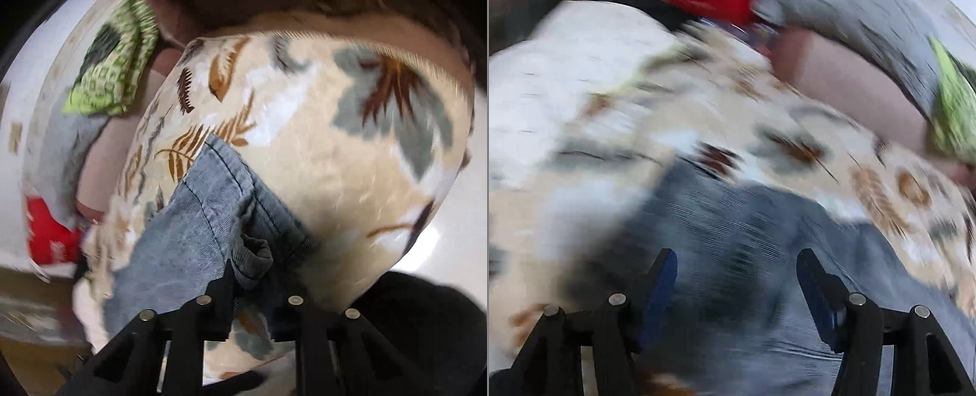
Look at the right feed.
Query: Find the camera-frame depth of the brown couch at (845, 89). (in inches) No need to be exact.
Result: 21 inches
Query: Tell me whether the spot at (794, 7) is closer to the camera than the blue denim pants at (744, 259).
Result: No
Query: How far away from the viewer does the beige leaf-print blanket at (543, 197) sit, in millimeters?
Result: 182 millimeters
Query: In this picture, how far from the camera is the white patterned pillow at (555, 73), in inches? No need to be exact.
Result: 10 inches
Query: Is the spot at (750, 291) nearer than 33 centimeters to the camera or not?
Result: Yes
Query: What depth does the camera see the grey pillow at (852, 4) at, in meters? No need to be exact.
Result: 0.39 meters
